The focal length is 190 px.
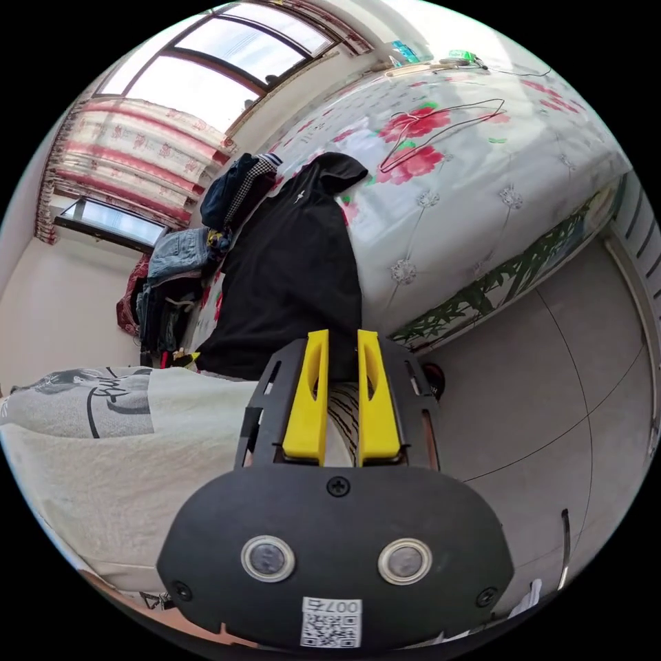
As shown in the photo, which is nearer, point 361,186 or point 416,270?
point 416,270

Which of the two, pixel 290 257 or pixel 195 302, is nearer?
pixel 290 257

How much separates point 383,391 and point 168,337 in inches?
57.96

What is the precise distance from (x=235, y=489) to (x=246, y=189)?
943 mm

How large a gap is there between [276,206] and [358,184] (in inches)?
12.75

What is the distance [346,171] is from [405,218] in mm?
237

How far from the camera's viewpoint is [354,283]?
0.264 meters

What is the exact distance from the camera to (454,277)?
216 mm

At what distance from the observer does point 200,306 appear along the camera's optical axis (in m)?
0.905

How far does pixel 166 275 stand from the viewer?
0.710 m

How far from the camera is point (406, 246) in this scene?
22.7 cm

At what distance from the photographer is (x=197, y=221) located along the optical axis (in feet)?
5.039

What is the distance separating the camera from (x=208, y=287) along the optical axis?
33.74 inches

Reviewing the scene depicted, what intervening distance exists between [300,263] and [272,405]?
315 millimetres

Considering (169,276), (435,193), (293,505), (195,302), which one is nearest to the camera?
(293,505)

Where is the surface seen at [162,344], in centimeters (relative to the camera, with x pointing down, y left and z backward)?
(3.7, 115.7, -102.1)

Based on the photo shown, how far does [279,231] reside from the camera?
436mm

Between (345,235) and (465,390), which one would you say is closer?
(345,235)

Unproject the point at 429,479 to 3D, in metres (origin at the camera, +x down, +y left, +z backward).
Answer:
(0.041, -0.029, -0.044)

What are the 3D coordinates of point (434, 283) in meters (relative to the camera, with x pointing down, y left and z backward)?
(-0.072, -0.132, -0.223)

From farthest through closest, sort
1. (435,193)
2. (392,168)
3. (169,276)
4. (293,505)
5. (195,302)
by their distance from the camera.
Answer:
(195,302) > (169,276) > (392,168) > (435,193) > (293,505)

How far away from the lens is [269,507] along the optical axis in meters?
0.039

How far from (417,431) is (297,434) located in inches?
1.74
